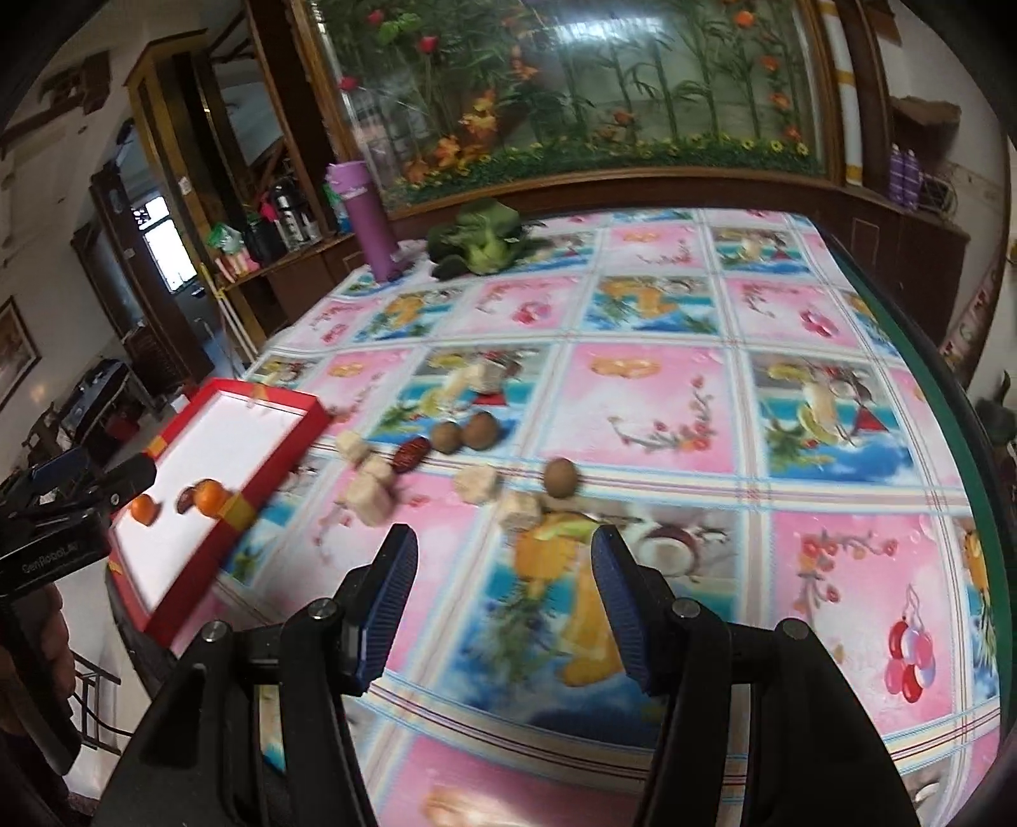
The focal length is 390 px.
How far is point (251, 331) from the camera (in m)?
1.850
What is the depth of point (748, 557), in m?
0.155
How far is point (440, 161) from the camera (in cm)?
115.1
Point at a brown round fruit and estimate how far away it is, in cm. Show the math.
Position in the image: (559, 472)
Edge pixels: (561, 457), (561, 498)
Size in the image = 498 - 457 = 41 px
True size ≈ 2.2 cm
Depth = focal length × true size / size in the image = 390 × 2.2 / 41 = 20.9 cm
